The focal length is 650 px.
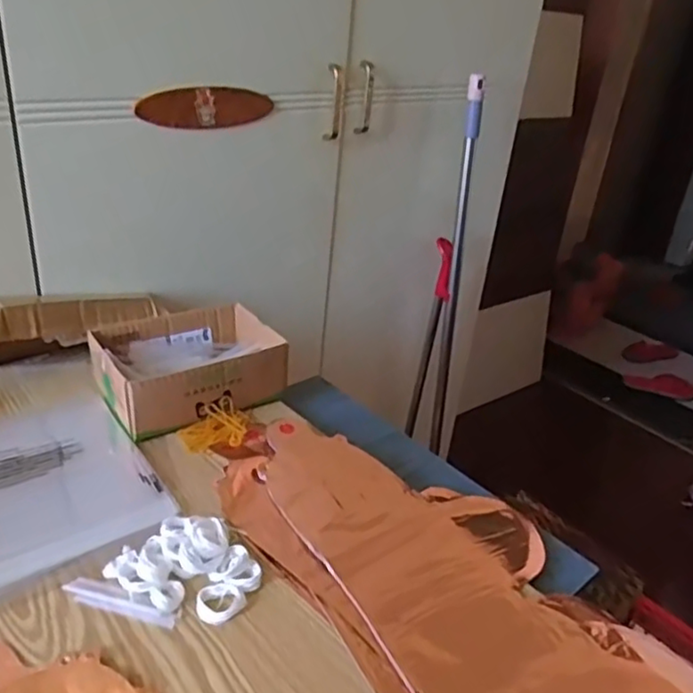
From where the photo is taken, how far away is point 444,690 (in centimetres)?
45.0

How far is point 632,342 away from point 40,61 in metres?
2.53

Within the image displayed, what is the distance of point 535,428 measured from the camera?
1.99m

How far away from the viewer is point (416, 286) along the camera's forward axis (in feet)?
4.15

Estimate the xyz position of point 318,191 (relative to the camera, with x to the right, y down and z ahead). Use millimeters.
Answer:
(-44, -243, 1026)

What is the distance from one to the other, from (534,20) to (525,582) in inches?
42.87

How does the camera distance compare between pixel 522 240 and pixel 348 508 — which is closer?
pixel 348 508

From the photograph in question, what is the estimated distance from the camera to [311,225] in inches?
41.50

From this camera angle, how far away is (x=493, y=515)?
1.991 feet

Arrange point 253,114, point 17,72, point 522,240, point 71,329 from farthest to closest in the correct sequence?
point 522,240 > point 253,114 > point 71,329 > point 17,72

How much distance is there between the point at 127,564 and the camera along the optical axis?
0.51 meters

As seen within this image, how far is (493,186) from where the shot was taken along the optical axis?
143.5cm

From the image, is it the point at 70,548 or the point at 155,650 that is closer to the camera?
the point at 155,650

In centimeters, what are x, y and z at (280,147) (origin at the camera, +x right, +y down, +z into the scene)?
(-9.7, -29.2, 95.5)

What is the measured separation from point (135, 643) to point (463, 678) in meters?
0.23

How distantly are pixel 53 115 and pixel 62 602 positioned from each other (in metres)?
0.52

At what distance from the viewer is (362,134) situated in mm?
1023

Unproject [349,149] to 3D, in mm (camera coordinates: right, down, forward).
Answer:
(5, -311, 1026)

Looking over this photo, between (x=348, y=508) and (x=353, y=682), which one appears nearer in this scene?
(x=353, y=682)

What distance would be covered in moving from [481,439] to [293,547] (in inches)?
49.41

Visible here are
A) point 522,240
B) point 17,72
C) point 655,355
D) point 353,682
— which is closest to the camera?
point 353,682

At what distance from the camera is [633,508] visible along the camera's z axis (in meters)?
1.96

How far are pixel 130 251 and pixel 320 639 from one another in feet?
2.01
